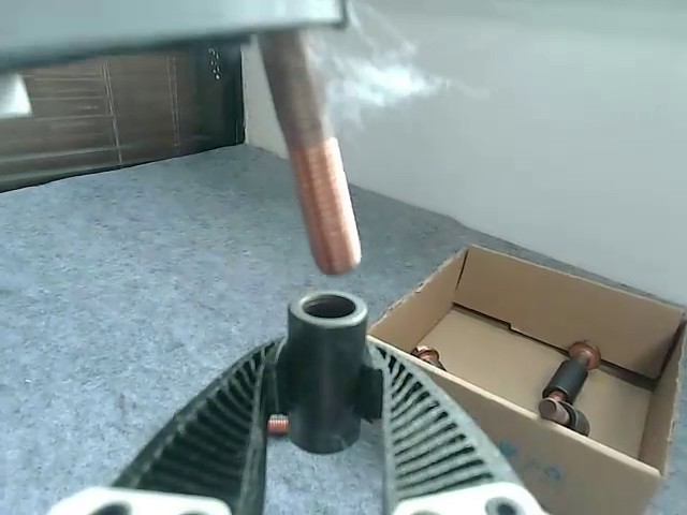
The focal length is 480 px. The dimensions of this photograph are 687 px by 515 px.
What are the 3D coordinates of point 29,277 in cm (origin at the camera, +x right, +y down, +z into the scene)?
(-27.1, 1.6, 40.3)

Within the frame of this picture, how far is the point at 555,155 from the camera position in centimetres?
45.9

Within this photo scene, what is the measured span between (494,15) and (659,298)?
0.983 ft

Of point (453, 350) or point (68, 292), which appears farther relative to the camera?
point (68, 292)

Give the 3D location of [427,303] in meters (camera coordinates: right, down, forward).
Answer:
(0.051, 0.032, 0.344)

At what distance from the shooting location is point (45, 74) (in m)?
0.564

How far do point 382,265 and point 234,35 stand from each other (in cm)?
39.0

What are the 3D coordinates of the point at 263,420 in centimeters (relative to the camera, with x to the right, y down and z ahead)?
(-1.9, 3.3, 9.8)

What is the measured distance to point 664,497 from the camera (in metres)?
0.250

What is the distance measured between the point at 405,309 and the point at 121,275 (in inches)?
9.96

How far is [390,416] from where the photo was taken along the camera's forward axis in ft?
0.310

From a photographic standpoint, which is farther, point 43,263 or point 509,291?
point 43,263

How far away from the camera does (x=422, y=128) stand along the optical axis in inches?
21.59

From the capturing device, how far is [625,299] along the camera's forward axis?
1.063 ft

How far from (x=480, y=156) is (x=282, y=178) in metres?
0.265

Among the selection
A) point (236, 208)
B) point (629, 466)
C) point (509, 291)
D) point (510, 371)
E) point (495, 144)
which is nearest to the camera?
point (629, 466)

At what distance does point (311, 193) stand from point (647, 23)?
1.345ft

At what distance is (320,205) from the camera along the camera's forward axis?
94 mm

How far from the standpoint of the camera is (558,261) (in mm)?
485

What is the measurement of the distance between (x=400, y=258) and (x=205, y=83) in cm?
43.6

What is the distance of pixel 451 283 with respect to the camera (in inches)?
14.82

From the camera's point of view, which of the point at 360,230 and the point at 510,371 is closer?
the point at 510,371

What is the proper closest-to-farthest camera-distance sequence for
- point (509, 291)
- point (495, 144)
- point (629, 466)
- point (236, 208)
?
1. point (629, 466)
2. point (509, 291)
3. point (495, 144)
4. point (236, 208)
